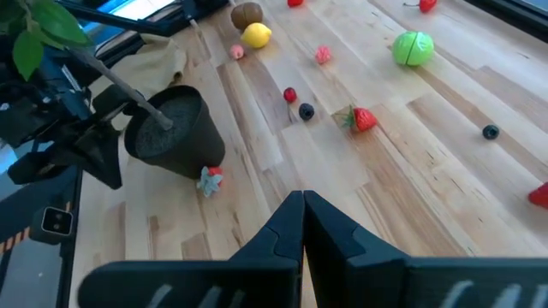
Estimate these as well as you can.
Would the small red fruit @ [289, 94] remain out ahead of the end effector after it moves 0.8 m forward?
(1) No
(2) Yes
(1) No
